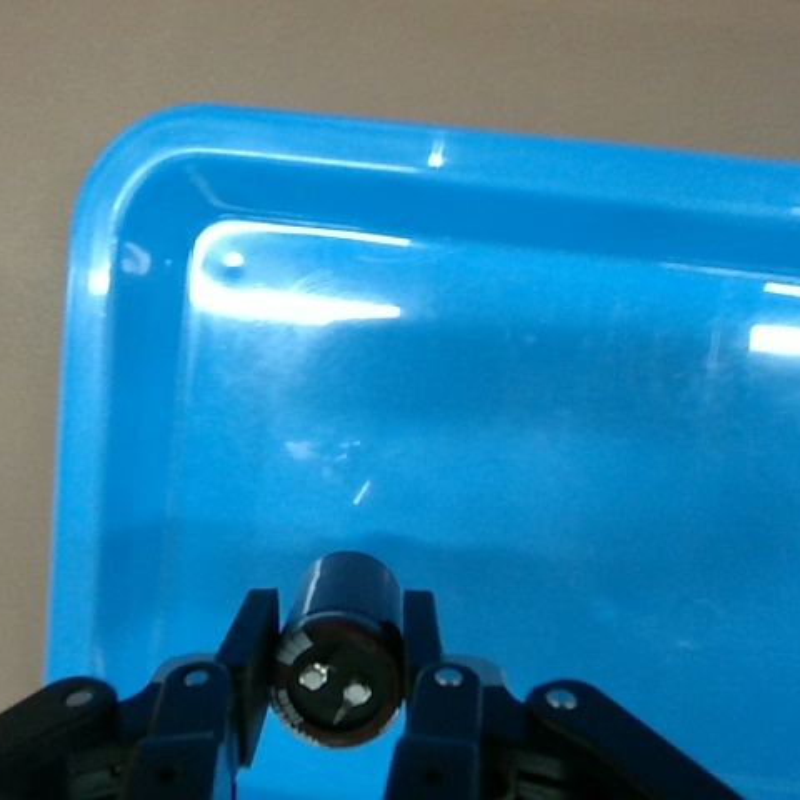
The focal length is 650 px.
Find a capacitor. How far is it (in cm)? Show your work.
Location: (337, 670)
Edge pixels: (277, 649), (402, 649)
Size in pixels = 402 - 277 = 125 px
Actual size ≈ 2.6 cm
Depth = focal length × actual size / size in pixels = 650 × 2.6 / 125 = 13.5 cm
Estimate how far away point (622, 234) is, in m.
0.17
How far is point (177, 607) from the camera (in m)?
0.21
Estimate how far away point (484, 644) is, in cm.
20.7
